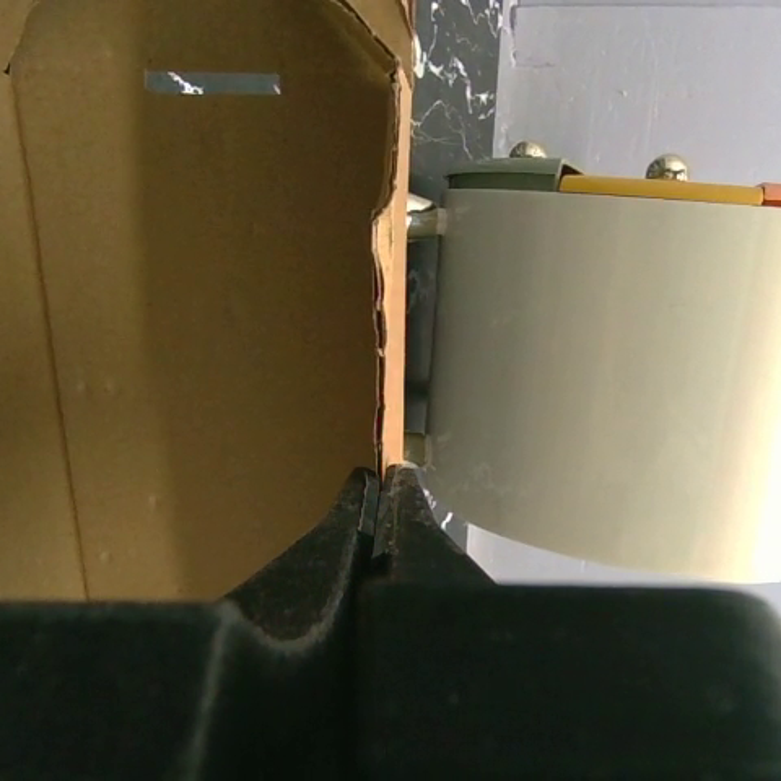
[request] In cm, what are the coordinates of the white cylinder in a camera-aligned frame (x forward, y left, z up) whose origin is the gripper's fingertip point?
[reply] (14.1, -11.1, 4.6)
